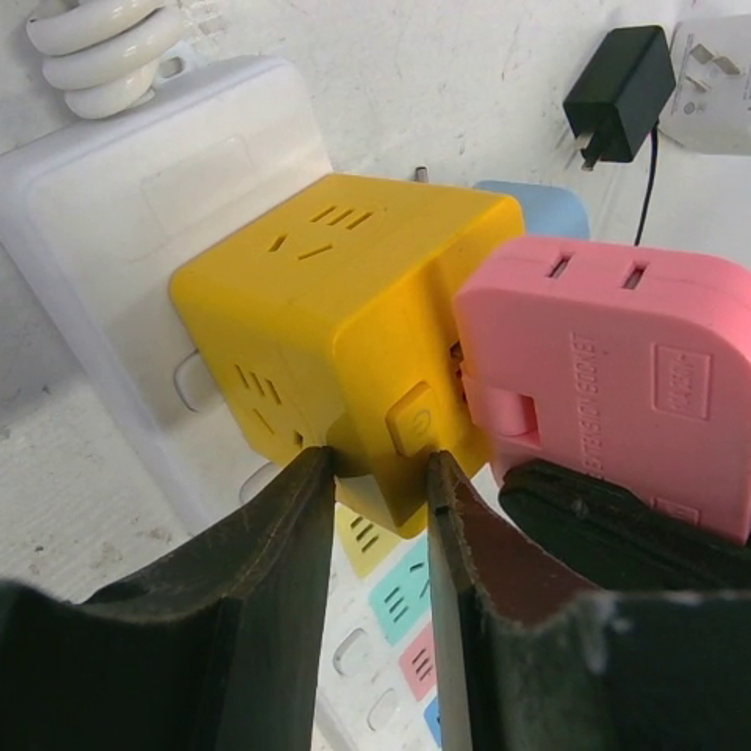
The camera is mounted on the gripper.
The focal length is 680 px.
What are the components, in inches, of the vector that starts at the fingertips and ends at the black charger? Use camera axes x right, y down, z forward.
3.9, -5.6, 5.4
